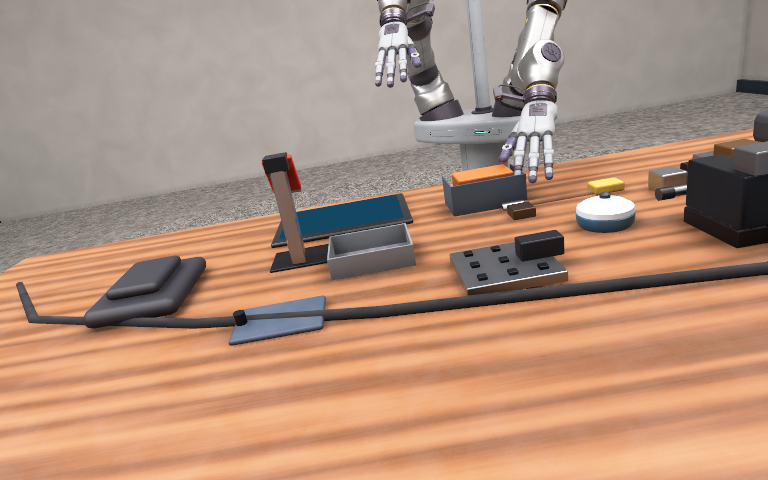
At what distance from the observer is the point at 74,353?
2.191 ft

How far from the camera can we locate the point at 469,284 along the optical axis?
63.3 cm

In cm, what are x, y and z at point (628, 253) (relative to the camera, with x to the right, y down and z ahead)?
(33.2, 1.8, 67.3)

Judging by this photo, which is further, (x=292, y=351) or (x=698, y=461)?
(x=292, y=351)

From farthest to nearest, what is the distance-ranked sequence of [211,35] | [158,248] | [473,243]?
[211,35] > [158,248] > [473,243]

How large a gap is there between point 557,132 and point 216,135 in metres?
3.58

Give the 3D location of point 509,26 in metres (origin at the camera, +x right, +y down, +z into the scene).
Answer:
(1.294, -2.201, 5.115)

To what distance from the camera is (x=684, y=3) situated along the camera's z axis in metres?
5.15

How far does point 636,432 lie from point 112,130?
19.207ft

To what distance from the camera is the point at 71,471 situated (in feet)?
1.49

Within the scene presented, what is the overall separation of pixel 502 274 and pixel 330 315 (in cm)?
22.8

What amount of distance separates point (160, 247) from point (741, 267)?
1002 mm

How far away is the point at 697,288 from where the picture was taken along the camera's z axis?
0.57 metres

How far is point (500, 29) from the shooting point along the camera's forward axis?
5.12 m

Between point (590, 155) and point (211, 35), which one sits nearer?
point (590, 155)

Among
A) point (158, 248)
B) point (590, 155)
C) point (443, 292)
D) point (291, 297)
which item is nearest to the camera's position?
point (443, 292)

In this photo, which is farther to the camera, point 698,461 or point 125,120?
point 125,120

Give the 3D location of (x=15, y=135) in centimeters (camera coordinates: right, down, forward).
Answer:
(-383.8, -108.8, 516.7)

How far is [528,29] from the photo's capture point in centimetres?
111.7

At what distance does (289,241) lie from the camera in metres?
0.80

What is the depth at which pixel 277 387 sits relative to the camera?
523 mm

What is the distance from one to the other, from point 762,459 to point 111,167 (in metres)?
6.01

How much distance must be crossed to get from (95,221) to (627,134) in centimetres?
507.0
